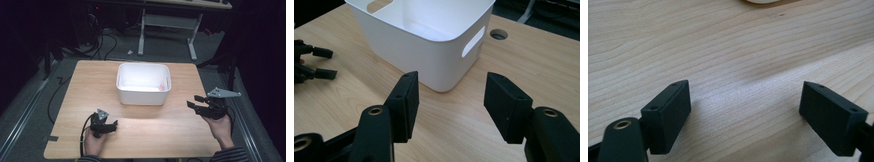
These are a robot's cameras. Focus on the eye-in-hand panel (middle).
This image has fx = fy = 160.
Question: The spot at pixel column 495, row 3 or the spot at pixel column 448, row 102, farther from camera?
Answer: The spot at pixel column 495, row 3

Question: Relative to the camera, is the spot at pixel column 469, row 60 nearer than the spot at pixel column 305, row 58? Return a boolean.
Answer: True

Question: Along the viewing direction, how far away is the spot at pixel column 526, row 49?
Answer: 40.1 cm

